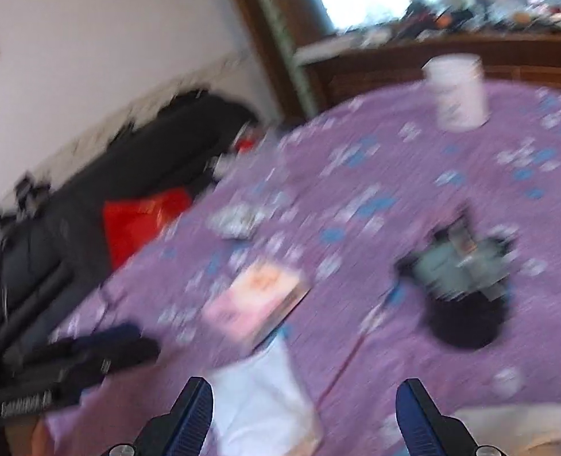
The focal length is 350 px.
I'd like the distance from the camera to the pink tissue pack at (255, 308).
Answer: 0.276m.
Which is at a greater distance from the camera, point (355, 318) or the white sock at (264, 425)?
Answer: Point (355, 318).
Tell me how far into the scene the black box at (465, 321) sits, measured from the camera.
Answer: 0.183m.
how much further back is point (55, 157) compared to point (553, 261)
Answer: 1.048m.
